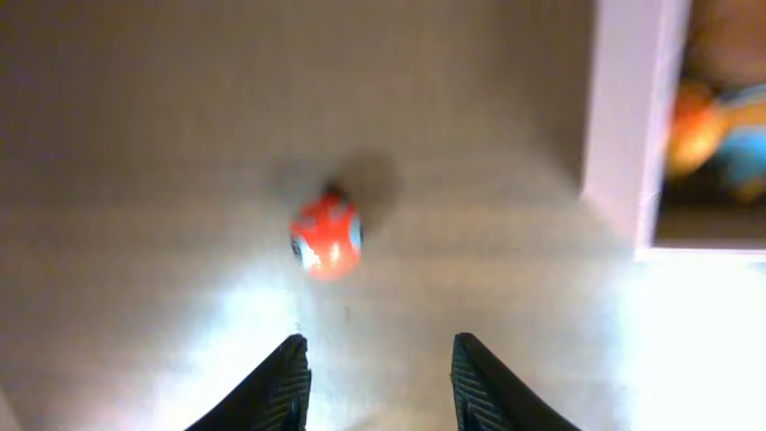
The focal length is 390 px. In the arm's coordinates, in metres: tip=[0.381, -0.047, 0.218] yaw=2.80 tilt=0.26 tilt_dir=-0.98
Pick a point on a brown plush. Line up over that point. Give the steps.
Brown plush: at (727, 28)
Where the gripper would land: (441, 175)
Gap right in the image: about 0.140 m
Gap up in the image: about 0.095 m
Image right, in the arm's axes = (cos(yaw), sin(yaw)) = (cos(2.80), sin(2.80)) = (-0.942, 0.335)
Image up, in the arm's axes = (-sin(yaw), cos(yaw)) = (-0.335, -0.942)
Move = gap right * image right + gap up * image up = 0.140 * (-0.942, 0.335) + 0.095 * (-0.335, -0.942) = (-0.164, -0.043) m
Goal = tip + move = (0.381, -0.047) + (-0.164, -0.043) = (0.217, -0.090) m
Distance to move = sqrt((-0.164)^2 + (-0.043)^2) = 0.170 m
Lined up before the move (within 0.02 m)? 0.170 >= 0.02, so no
